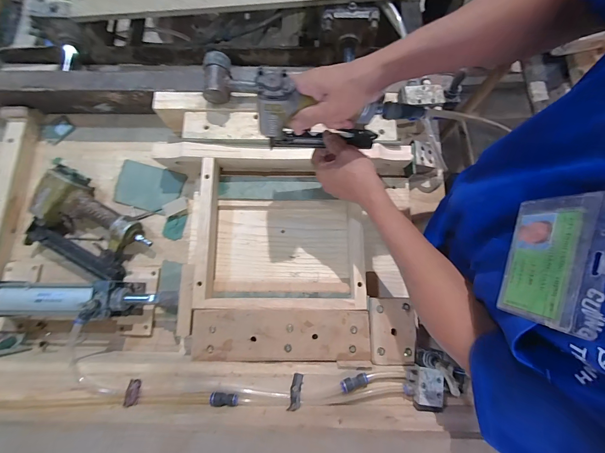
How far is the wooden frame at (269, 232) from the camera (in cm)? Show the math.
Opposite edges: (196, 235), (363, 236)
Physical size ≈ 31.3 cm
Size in the image = √((363 - 196)² + (236 - 235)²) = 167 px
Focal length ≈ 290 px
Depth = focal length · physical size / size in the image = 290 · 31.3 / 167 = 54.4 cm
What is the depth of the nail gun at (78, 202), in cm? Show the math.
Opposite edges: (42, 177), (149, 246)
Physical size ≈ 24.1 cm
Size in the image = √((149 - 42)² + (246 - 177)²) = 127 px
Depth = focal length · physical size / size in the image = 290 · 24.1 / 127 = 55.0 cm
